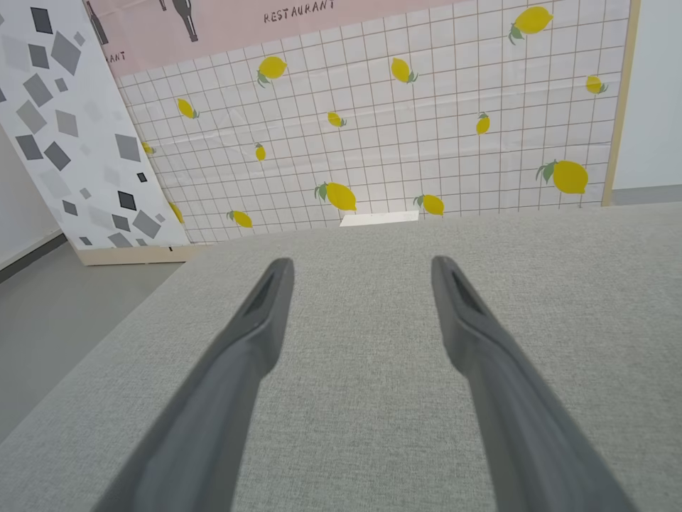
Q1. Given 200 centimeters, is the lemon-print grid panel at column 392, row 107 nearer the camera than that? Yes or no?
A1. Yes.

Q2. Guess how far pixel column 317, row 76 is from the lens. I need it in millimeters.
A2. 843 millimeters, roughly.

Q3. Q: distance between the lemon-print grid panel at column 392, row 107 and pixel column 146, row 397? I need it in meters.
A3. About 0.792 meters.

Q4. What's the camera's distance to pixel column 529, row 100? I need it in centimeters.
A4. Maybe 77.4 centimeters.

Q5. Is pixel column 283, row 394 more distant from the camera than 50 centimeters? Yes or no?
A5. No.

